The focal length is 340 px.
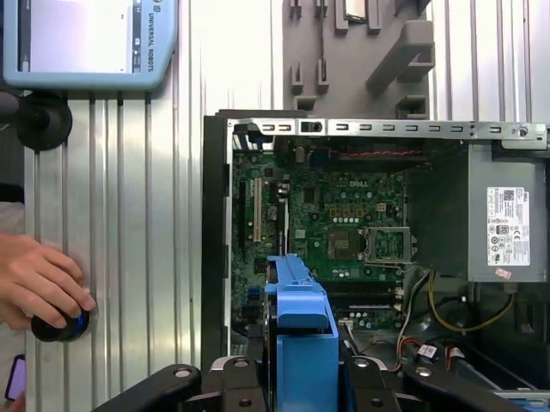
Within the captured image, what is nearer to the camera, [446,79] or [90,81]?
[90,81]

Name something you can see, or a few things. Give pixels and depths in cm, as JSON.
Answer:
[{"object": "small black knob", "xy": [62, 331], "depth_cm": 42.9}]

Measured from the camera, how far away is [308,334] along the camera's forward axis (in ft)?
0.41

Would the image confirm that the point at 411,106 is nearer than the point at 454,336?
No

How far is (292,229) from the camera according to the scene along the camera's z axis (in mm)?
468

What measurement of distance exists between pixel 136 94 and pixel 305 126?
299 mm

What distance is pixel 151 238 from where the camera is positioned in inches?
19.23

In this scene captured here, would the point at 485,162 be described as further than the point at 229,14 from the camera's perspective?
No

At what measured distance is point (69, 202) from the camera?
484mm

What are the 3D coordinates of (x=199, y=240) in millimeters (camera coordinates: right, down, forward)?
(-104, 44, 487)

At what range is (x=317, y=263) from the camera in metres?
0.47

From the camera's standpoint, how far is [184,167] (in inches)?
19.22

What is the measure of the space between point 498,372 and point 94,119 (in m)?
0.61

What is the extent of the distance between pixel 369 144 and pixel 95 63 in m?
0.39

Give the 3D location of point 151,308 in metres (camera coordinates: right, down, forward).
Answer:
(-0.173, 0.141, 0.486)

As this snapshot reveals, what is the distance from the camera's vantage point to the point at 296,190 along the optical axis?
470 mm

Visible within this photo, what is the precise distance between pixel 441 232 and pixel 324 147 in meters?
0.16

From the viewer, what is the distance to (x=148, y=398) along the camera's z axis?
9.3cm
